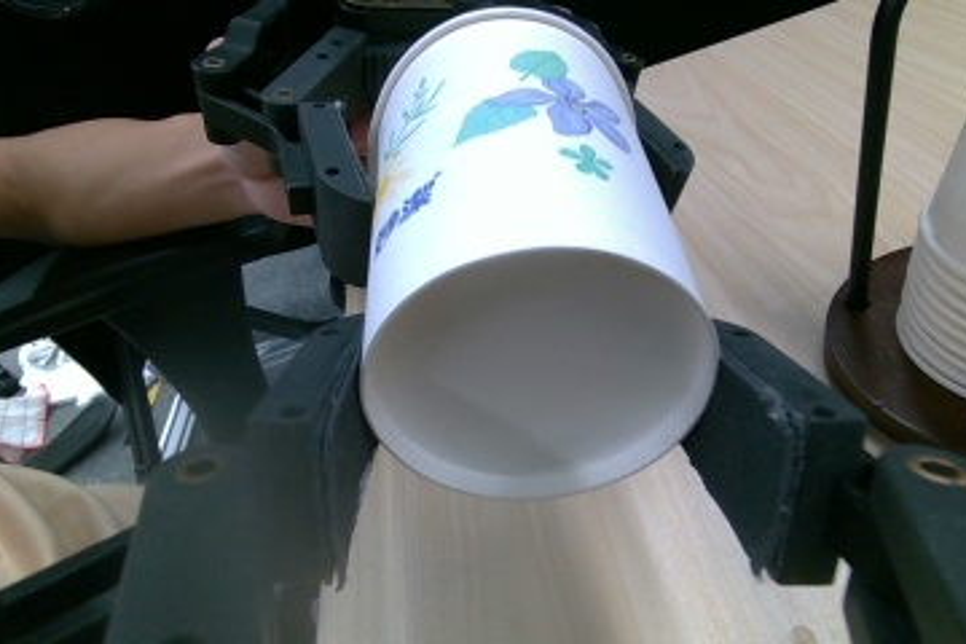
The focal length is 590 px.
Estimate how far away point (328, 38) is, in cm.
16.0
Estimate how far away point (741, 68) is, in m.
0.411
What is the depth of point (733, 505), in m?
0.083
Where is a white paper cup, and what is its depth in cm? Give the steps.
Location: (543, 342)
Edge pixels: (374, 253), (682, 253)
Apparent size = 682 - 374 = 308 px
Physical size: about 4.2 cm
Distance = focal length * physical size / apparent size = 590 * 4.2 / 308 = 8.0 cm
